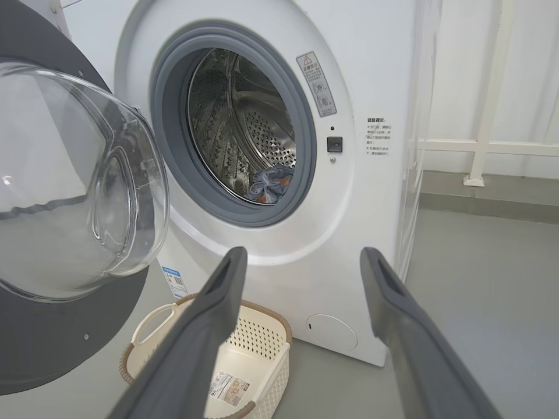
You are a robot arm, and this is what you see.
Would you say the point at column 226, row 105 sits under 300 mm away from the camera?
No.
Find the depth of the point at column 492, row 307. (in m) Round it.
Approx. 0.65 m.
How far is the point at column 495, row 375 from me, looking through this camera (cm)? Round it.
Approx. 51 cm.
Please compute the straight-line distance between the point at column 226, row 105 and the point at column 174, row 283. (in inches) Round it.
Approx. 19 in.
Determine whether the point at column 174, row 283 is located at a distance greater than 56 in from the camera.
No.
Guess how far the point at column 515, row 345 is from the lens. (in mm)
Approx. 553 mm.
